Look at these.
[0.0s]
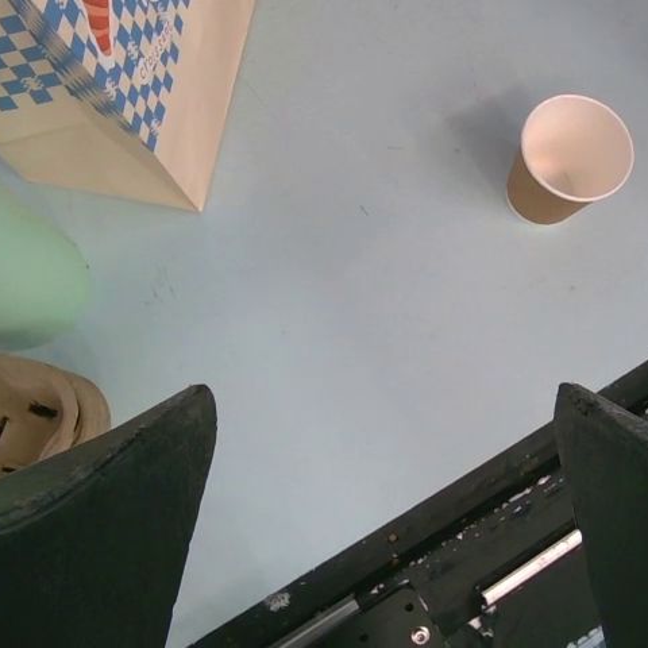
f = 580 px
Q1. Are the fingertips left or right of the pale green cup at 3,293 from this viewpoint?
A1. Right.

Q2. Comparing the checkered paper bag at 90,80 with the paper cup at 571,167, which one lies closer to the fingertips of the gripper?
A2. The checkered paper bag.

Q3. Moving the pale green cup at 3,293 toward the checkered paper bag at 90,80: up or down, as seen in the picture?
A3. Up.

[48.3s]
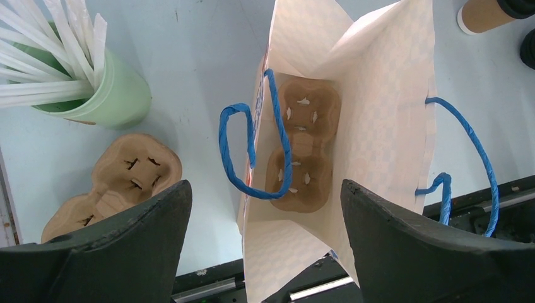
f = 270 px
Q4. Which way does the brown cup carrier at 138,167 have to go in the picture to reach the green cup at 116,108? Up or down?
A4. Up.

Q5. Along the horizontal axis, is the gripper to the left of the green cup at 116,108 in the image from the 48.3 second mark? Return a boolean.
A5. False

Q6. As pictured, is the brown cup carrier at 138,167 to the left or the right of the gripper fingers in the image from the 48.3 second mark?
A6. Left.

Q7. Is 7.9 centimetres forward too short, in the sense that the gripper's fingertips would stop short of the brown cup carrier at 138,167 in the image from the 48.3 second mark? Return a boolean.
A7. True

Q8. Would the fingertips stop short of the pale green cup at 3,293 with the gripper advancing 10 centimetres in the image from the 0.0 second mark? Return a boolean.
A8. True

